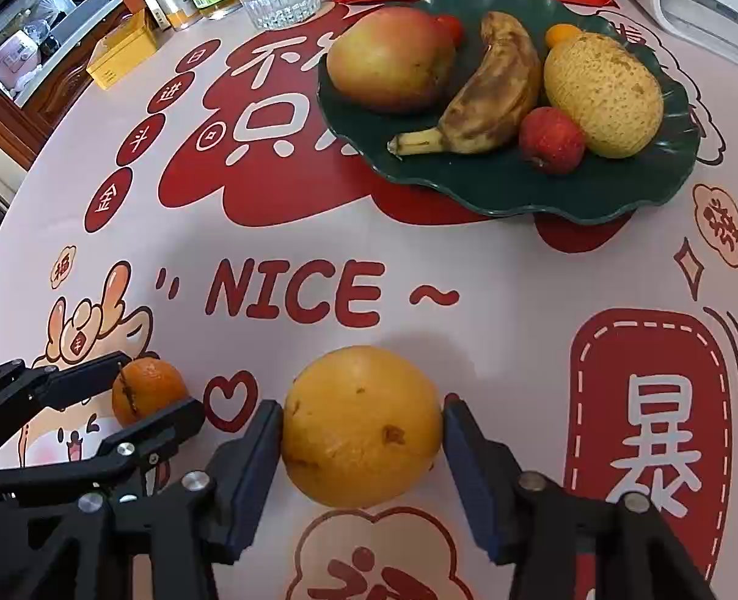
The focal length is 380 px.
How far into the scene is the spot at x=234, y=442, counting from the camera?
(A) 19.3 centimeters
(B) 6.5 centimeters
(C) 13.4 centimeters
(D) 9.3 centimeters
(D)
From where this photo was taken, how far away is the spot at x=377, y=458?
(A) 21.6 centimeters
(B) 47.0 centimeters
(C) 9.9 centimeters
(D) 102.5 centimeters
(C)
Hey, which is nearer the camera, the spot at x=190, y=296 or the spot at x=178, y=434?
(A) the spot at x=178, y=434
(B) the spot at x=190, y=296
(A)
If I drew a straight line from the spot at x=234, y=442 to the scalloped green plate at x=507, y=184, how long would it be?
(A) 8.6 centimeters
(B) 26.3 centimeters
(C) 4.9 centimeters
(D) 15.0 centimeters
(D)
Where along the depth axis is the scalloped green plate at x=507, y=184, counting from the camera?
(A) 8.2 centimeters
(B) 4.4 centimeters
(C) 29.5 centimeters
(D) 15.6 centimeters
(D)
